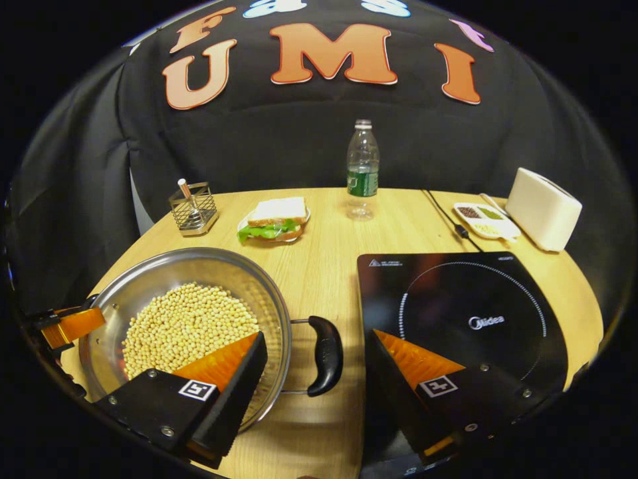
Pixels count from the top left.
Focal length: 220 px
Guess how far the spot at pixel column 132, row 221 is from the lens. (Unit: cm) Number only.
61.6
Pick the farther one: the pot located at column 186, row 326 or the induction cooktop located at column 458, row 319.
pot
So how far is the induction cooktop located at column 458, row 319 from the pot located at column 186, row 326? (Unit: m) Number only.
0.297
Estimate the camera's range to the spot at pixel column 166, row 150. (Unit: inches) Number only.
20.3
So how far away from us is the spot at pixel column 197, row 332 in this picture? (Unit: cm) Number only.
18.8
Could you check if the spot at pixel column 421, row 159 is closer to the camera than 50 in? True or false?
true
